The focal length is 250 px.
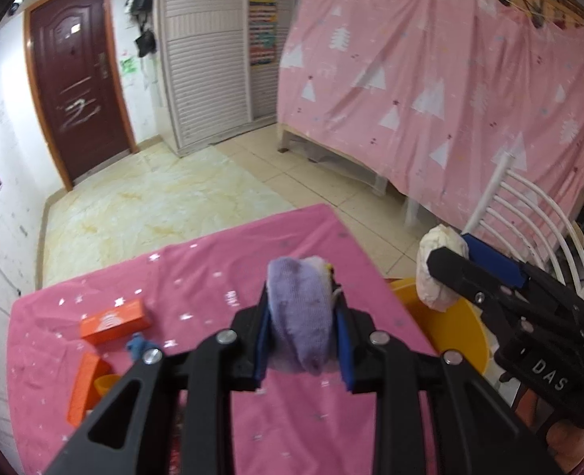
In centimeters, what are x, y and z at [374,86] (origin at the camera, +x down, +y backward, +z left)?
(-85.1, -114.3, -45.5)

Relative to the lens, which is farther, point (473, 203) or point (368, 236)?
point (368, 236)

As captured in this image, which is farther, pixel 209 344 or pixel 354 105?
pixel 354 105

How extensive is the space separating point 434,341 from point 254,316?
522mm

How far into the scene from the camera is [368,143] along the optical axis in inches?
52.10

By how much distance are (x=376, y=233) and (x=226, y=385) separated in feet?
4.60

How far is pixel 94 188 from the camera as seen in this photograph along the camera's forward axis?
1.69 meters

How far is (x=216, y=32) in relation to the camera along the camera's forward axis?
138.4 centimetres

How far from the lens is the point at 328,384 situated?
0.19 metres

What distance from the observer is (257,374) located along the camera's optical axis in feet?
0.22

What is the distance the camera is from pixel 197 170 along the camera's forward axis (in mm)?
1787

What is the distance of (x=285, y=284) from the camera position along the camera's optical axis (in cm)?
10.0

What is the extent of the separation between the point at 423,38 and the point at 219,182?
160.2 centimetres

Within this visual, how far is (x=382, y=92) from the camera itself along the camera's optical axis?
1128 mm

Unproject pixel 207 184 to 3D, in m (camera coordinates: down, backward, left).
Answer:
(-0.372, -1.660, 0.605)

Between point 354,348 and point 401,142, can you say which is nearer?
point 354,348

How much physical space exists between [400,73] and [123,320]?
1461mm
